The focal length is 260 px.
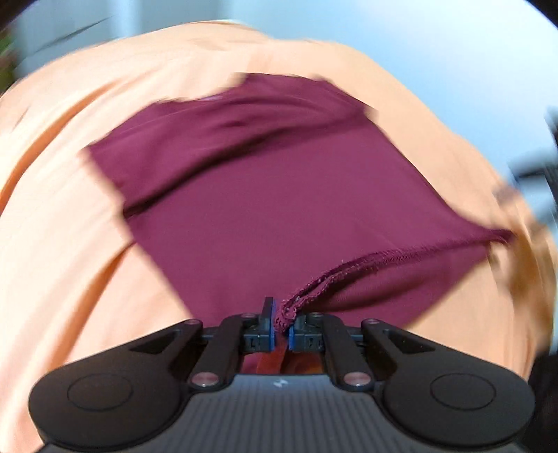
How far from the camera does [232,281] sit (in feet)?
0.729

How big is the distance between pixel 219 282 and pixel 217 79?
0.394 meters

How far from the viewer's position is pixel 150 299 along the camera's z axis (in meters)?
0.204

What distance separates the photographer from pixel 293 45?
51.4 centimetres

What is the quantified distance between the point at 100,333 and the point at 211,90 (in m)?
0.406

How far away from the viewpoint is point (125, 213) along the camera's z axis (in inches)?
9.61

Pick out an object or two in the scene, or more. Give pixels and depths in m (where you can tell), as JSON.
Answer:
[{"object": "orange bedspread", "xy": [70, 244], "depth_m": 0.211}, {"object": "maroon cotton shirt", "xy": [265, 209]}]

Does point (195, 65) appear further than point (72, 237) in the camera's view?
Yes

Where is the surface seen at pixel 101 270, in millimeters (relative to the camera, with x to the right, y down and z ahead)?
(-177, 21, 210)

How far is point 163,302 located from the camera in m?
0.205

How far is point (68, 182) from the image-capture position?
251 mm

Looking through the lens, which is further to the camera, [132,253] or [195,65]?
[195,65]

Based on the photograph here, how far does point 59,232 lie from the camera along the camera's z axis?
0.215m

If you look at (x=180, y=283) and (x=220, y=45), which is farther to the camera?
(x=220, y=45)

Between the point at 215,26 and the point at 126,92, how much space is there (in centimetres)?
81.2

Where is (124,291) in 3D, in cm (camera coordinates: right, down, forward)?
(-14.4, 3.9, 20.3)

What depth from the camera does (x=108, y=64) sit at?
57.4 cm

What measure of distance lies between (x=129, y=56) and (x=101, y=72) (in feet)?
0.418
